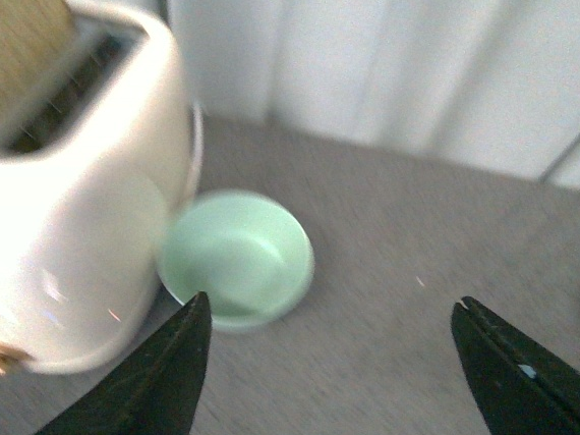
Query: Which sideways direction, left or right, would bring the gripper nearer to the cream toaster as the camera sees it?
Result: Left
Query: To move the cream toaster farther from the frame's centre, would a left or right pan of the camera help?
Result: Right
